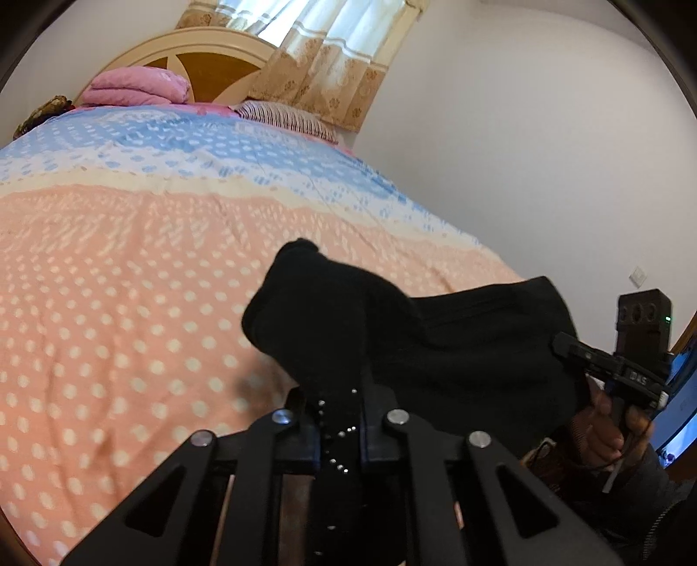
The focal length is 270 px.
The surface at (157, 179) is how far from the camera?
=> From where the picture was taken, the surface at (157, 179) is about 29.7 centimeters away.
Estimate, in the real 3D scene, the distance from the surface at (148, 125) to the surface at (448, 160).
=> The real-world distance between the surface at (148, 125) and the surface at (448, 160) is approximately 157.8 centimeters.
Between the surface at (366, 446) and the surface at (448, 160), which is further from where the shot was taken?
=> Of the surface at (448, 160) and the surface at (366, 446), the one sitting further away is the surface at (448, 160).
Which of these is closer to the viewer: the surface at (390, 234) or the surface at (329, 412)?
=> Between the surface at (390, 234) and the surface at (329, 412), the one that comes first in depth is the surface at (329, 412).
